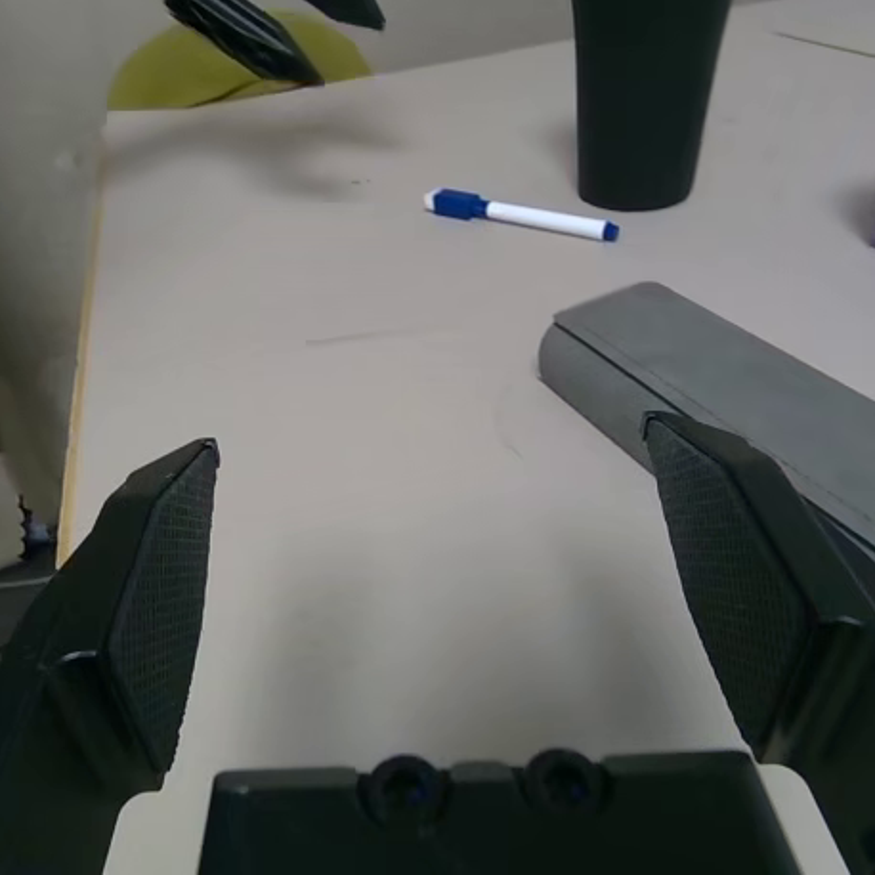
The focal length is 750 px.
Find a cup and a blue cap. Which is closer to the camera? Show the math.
Cup: pixel (646, 16), depth ≈ 33.7 cm
Blue cap: pixel (455, 205), depth ≈ 41.7 cm
Compare the depths: 33.7 < 41.7
Closer to the camera: cup
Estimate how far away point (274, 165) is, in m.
0.530
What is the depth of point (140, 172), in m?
0.550
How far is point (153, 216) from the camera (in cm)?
47.6
